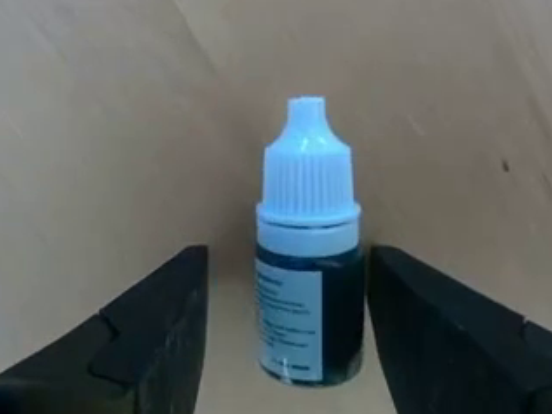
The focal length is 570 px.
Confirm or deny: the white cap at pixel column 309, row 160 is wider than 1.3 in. Nope
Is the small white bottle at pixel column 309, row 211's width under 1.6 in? Yep
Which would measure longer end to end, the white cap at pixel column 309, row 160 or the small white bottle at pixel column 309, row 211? The small white bottle
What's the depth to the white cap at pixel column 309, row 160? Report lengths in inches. 3.5 in
